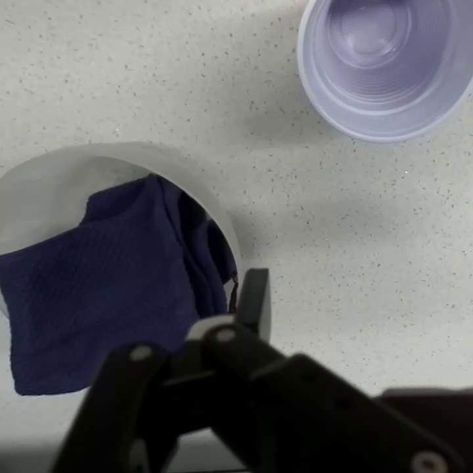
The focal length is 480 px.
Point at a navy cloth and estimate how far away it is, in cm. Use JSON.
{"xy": [110, 286], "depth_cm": 36.9}
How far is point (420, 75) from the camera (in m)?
0.311
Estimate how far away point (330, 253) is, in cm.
45.0
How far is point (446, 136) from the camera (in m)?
0.394
